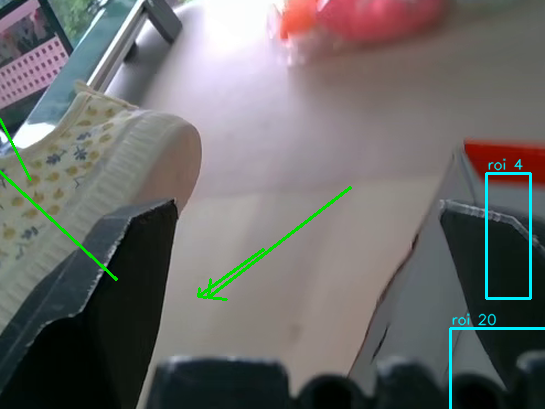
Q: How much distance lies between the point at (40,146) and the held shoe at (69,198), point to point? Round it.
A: 5 centimetres
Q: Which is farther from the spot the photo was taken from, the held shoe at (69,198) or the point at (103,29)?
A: the point at (103,29)
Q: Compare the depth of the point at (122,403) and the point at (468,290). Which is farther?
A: the point at (468,290)
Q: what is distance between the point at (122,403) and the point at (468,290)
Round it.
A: 7 centimetres
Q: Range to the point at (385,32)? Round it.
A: 33 centimetres
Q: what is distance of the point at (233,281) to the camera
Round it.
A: 29 centimetres
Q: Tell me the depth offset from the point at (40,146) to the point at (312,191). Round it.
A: 7 centimetres
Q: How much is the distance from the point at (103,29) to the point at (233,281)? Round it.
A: 38 centimetres
